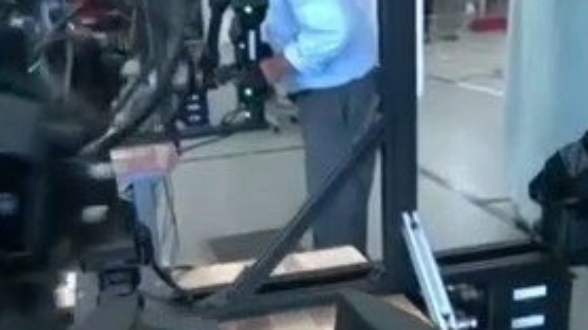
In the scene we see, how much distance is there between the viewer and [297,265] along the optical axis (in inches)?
39.24

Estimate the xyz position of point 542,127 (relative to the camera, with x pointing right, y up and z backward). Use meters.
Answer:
(1.113, 0.161, -3.342)

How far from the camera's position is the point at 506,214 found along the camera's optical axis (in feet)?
11.73

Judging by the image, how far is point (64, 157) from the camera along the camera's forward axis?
0.23 metres

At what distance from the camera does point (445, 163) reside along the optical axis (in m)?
4.24

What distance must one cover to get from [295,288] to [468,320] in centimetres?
23.6

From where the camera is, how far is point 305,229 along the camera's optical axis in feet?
2.87

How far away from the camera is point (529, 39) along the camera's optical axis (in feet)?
10.90

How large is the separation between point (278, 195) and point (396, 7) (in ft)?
10.06

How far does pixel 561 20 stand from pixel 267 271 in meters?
2.58

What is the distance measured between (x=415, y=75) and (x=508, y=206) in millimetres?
3009

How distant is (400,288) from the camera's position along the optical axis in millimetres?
921

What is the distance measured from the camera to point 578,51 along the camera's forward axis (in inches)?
121.33

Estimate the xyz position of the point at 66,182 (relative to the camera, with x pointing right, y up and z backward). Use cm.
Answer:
(-7.8, -0.6, -22.7)

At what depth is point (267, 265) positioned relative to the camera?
0.88 m

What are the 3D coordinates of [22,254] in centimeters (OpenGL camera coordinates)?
(-9.3, -3.1, -22.2)

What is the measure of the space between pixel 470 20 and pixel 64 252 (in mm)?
5224
